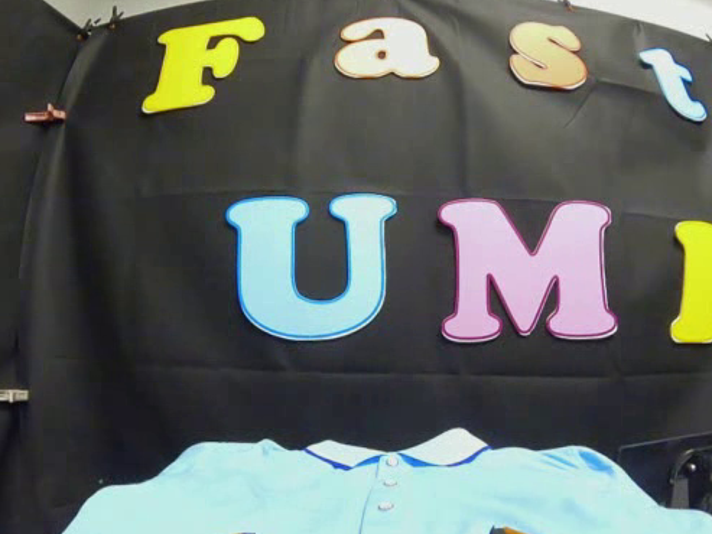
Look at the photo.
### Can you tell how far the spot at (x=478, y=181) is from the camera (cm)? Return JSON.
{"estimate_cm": 88.3}

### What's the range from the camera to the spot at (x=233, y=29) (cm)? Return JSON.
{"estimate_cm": 96.4}

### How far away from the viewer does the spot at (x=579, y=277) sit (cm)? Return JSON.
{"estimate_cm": 84.2}

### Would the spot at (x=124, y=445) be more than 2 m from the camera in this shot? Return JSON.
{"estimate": false}

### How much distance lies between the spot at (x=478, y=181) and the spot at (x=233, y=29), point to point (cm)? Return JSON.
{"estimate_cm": 72.5}

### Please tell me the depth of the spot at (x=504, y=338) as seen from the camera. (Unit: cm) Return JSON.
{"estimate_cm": 83.6}

